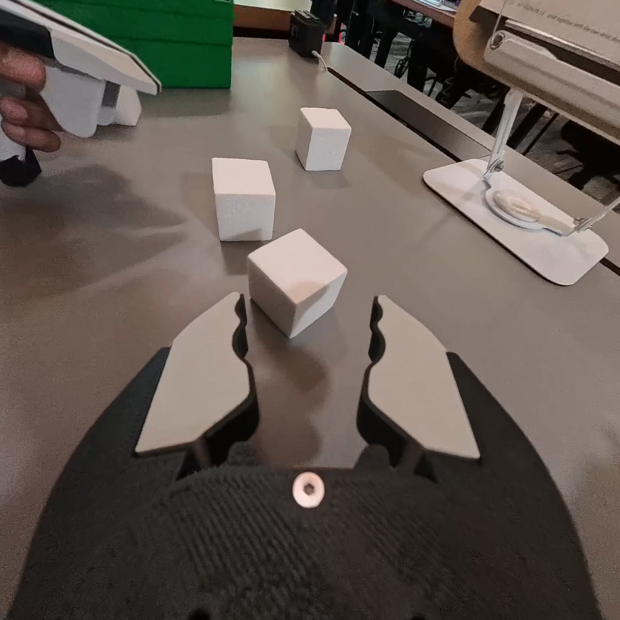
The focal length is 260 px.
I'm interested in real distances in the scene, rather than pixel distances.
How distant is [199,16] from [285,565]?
1.692 ft

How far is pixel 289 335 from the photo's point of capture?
0.189 m

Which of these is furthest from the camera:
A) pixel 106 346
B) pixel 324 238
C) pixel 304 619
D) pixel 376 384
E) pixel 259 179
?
pixel 324 238

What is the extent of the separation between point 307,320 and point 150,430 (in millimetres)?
135

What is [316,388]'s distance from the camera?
0.179m

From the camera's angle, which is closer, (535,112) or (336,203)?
(336,203)

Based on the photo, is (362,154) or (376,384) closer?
(376,384)

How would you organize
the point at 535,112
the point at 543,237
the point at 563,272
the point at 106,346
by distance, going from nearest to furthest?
the point at 106,346
the point at 563,272
the point at 543,237
the point at 535,112

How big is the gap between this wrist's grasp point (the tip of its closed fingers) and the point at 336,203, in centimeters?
19.4

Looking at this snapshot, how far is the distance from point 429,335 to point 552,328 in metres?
0.242

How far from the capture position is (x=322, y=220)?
277mm

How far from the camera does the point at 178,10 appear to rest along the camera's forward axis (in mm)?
314

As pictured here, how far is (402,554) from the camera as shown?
0.043 meters

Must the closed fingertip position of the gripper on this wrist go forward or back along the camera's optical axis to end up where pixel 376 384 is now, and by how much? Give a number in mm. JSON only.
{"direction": "back", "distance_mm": 68}

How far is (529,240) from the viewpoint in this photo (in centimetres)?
32.1

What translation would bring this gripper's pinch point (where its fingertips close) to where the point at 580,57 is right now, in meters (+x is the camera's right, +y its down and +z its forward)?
(0.219, -0.197, 0.065)

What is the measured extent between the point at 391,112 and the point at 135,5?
1.307 feet

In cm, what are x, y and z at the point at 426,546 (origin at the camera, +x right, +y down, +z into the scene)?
(2.0, 4.0, 4.4)

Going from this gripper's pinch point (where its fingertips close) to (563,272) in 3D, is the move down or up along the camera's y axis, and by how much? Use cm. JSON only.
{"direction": "up", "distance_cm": 3.6}

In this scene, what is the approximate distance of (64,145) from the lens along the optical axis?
10.53 inches

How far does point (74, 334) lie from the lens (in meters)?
0.170

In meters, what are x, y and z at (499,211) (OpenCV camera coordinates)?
(0.247, -0.128, 0.338)

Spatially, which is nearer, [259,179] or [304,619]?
[304,619]

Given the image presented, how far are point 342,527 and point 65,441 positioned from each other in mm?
169

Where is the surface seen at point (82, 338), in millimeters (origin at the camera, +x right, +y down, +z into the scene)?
(-148, 19, 169)

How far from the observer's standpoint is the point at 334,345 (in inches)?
7.86
